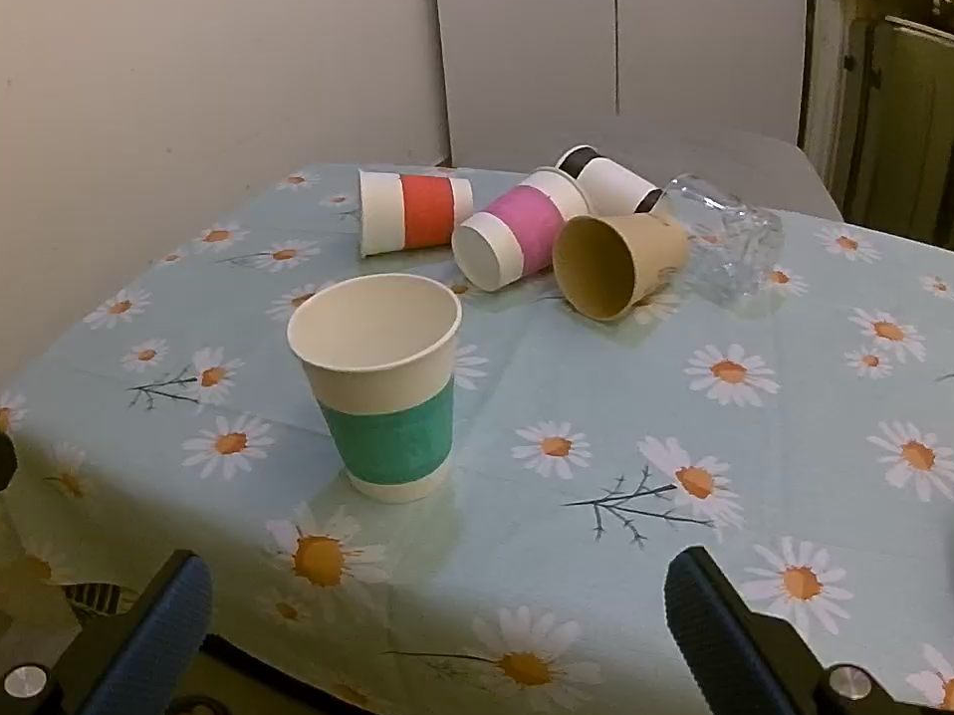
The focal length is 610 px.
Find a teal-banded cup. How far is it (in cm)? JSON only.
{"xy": [371, 342], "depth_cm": 28.0}
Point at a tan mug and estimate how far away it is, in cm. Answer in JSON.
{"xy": [615, 261], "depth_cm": 39.5}
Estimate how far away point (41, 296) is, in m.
0.707
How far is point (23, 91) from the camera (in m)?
0.588
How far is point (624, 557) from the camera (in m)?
0.255
